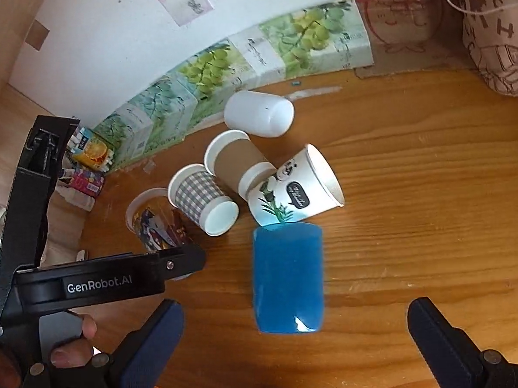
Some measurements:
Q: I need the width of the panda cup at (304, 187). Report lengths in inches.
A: The panda cup at (304, 187): about 2.2 in.
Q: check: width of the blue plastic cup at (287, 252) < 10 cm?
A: yep
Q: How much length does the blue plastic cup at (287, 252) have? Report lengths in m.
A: It's 0.105 m long.
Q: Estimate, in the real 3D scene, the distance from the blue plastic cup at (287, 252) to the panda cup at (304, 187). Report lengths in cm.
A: Straight line: 6.2 cm.
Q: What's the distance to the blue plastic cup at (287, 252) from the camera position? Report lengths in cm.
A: It's 24.9 cm away.
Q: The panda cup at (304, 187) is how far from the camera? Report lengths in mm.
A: It's roughly 247 mm from the lens.
